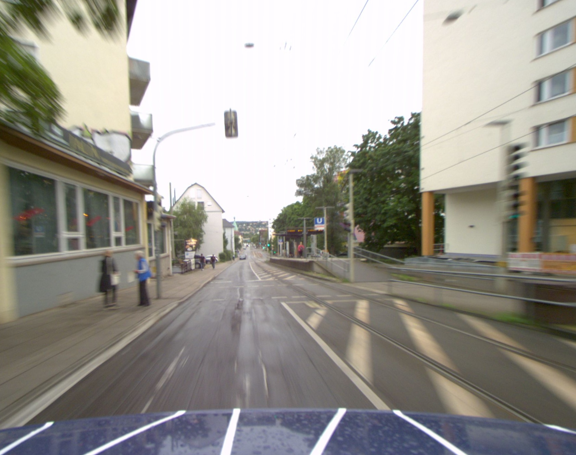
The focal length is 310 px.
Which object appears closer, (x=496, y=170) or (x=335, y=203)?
(x=496, y=170)

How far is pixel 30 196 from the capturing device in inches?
292

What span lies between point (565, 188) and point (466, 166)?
5578mm

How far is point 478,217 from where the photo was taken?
27.4 m

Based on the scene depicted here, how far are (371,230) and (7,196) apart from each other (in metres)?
41.5

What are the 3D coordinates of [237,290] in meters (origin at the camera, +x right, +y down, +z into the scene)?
(-2.64, 3.15, 15.21)

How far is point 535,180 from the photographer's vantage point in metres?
22.2

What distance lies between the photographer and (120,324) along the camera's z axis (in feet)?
21.1

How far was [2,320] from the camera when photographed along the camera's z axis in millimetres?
5526

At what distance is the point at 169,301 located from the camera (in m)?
10.3

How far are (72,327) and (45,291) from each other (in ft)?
6.02

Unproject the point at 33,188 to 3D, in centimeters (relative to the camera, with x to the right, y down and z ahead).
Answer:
(-691, -108, 753)

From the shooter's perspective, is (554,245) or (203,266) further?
(203,266)

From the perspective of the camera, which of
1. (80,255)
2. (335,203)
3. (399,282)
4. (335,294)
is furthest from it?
(335,203)

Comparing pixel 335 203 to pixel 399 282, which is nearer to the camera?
pixel 399 282

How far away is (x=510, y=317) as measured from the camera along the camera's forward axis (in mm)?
8511

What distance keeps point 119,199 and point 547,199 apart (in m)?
26.5

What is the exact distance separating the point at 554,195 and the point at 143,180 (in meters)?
26.2

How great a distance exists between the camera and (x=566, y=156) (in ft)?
68.1

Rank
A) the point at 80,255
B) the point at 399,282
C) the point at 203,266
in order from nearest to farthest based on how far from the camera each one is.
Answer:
1. the point at 80,255
2. the point at 399,282
3. the point at 203,266

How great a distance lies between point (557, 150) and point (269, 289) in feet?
60.9

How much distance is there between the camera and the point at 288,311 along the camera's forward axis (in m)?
8.99

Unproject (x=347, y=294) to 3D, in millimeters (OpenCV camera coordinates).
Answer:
(2200, 2634, 12598)
